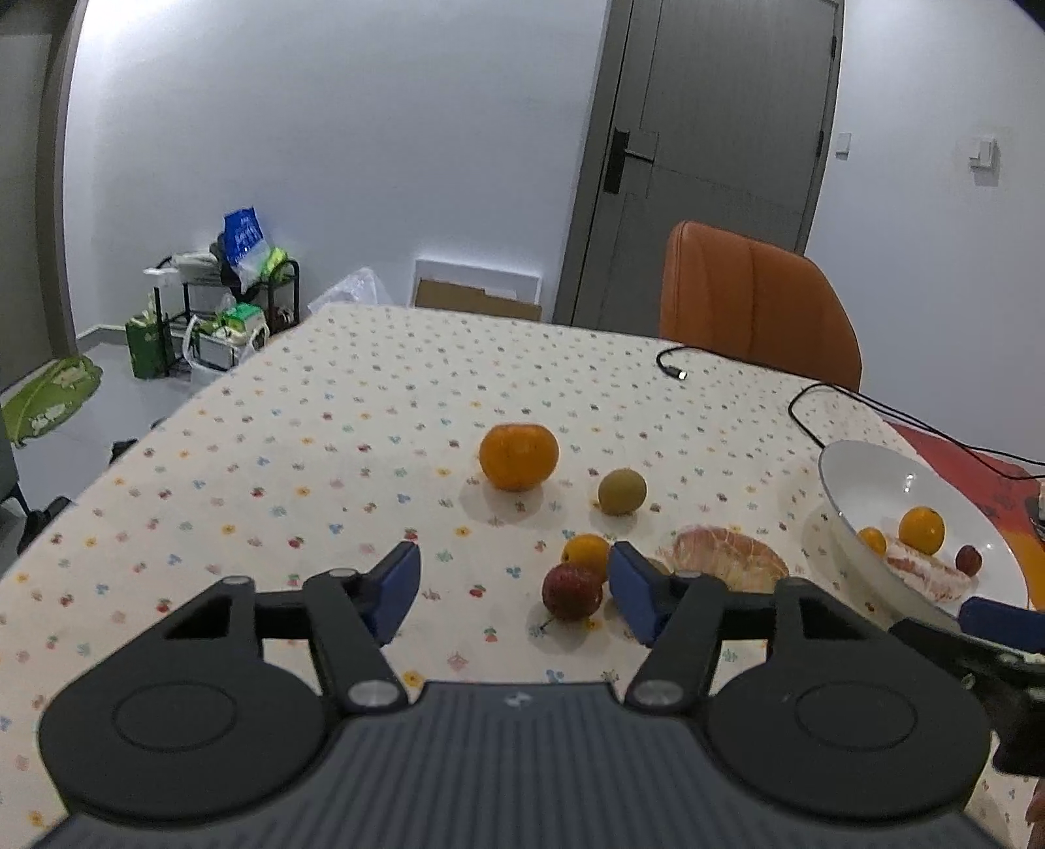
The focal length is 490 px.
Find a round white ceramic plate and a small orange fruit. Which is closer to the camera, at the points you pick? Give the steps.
Round white ceramic plate: at (872, 484), depth ~ 31.1 cm
Small orange fruit: at (516, 455), depth ~ 26.0 cm
Comparison: 26.0 < 31.1
Closer: small orange fruit
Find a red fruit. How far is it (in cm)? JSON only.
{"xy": [571, 591], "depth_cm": 19.2}
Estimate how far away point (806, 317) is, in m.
0.72
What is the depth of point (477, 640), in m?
0.18
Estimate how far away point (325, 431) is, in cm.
29.7
